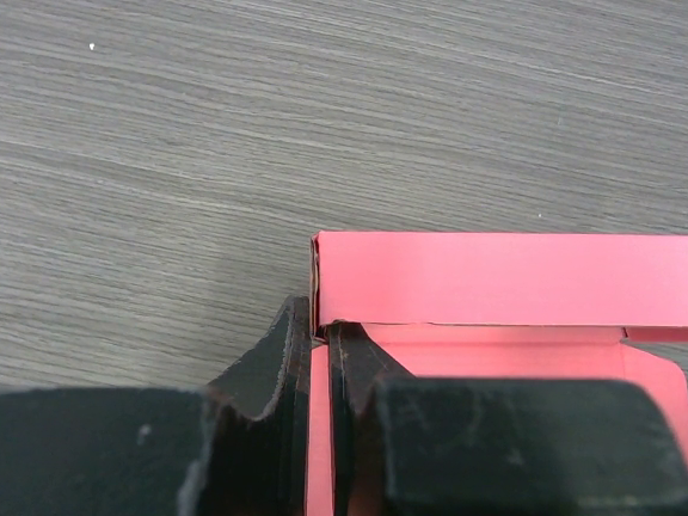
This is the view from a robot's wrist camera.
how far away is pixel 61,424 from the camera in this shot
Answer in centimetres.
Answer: About 3.2 cm
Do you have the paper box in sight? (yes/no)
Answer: Yes
